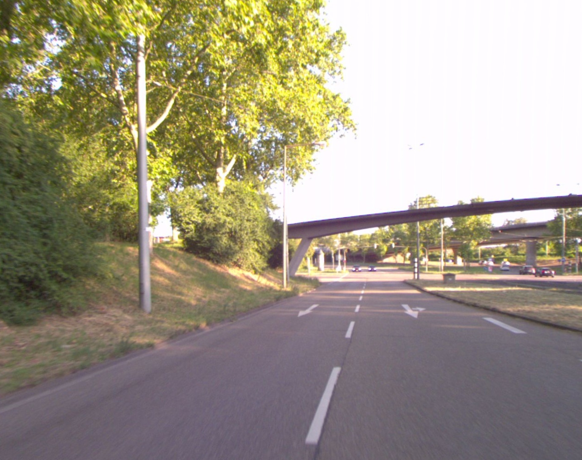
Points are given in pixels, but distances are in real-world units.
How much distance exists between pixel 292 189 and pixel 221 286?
20.7 meters

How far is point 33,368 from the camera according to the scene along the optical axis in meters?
6.73

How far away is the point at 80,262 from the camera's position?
9.98 m

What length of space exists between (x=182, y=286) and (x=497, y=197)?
2969cm

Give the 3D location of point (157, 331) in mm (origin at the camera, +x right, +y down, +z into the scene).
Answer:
(-3405, 2615, 10547)

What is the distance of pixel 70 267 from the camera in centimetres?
1008

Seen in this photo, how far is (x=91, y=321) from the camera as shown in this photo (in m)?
10.5

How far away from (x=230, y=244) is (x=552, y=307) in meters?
18.7

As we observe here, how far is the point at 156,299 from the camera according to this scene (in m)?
14.8

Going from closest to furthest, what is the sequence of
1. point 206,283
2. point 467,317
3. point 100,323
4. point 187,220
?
1. point 100,323
2. point 467,317
3. point 206,283
4. point 187,220

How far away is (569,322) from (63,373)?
36.0 feet

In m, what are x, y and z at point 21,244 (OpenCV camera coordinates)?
(-5.89, 0.35, 9.25)

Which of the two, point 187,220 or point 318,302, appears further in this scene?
point 187,220

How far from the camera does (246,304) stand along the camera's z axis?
1725cm

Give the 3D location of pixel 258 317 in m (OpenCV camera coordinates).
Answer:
(-1.19, 3.20, 15.06)

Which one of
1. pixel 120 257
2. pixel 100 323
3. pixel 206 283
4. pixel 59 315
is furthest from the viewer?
pixel 206 283

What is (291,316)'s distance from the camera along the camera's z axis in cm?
1504

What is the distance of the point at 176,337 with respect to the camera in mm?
9753

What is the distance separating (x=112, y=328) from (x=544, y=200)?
32.9 m

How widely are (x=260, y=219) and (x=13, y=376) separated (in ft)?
76.0

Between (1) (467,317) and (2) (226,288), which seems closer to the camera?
(1) (467,317)

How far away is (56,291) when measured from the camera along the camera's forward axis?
33.0 feet
